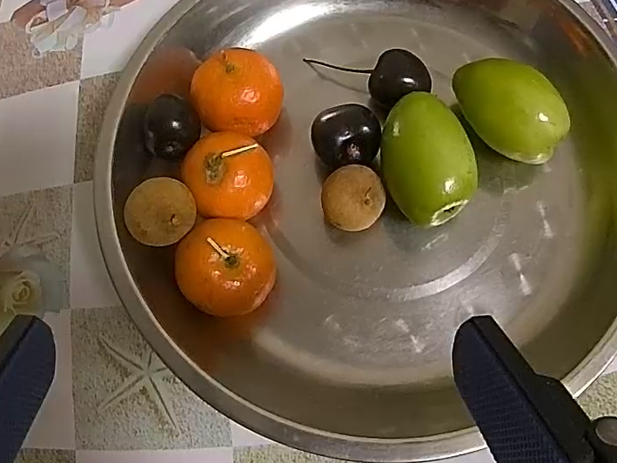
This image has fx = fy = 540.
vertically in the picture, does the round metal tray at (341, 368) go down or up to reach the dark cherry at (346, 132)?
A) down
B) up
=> B) up
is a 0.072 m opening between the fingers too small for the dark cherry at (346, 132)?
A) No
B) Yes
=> A) No
